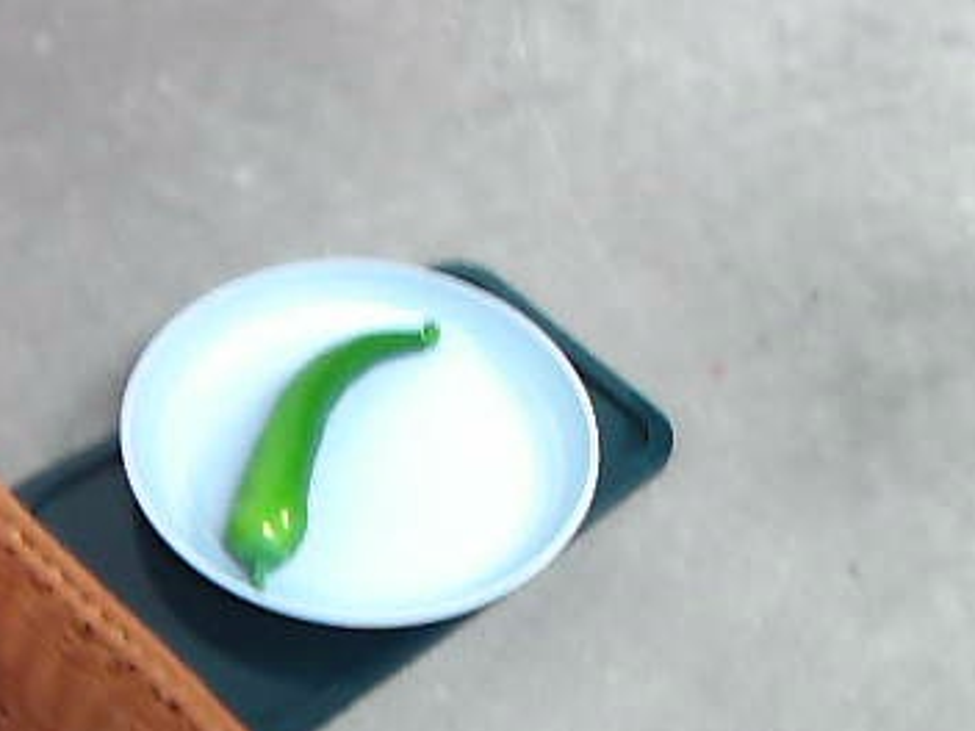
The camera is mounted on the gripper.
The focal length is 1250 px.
Check whether the plate measures more than 420 mm from side to side. -> No.
Depth to the plate, please. -> Approx. 579 mm.
Need depth of the pepper located at x=267, y=527 from the camera. -> Approx. 510 mm.
